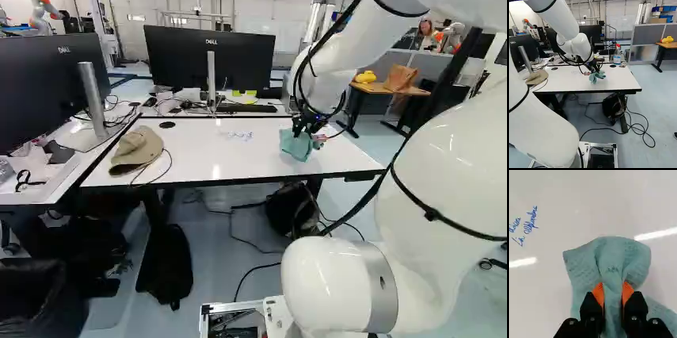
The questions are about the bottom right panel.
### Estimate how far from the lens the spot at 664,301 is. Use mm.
Depth: 268 millimeters.

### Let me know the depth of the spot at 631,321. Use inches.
4.5 inches.

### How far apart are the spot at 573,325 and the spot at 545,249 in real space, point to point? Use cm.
About 25.7 centimeters apart.

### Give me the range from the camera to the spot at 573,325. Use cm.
That's 12.1 centimeters.

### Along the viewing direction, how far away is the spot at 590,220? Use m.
That's 0.363 meters.

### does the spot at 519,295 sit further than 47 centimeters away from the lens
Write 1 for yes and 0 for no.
0

